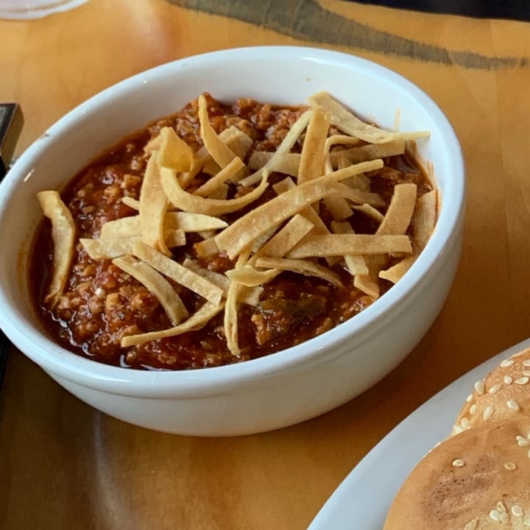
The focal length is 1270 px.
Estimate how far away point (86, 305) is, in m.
0.353
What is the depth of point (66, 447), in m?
0.351
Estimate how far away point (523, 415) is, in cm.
29.5
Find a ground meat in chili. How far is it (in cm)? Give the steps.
Position in the image: (139, 311)
Opposite edges: (36, 293), (428, 190)
Size in pixels = √((428 − 36)² + (293 − 190)²) = 405 px
Physical size ≈ 11.1 cm
Distance = focal length × physical size / size in pixels = 1270 × 11.1 / 405 = 34.8 cm
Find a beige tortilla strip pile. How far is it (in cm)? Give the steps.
Position in the image: (263, 222)
Opposite edges: (57, 255), (433, 193)
Size in pixels = √((433 − 57)² + (255 − 193)²) = 381 px
Physical size ≈ 10.6 cm
Distance = focal length × physical size / size in pixels = 1270 × 10.6 / 381 = 35.3 cm
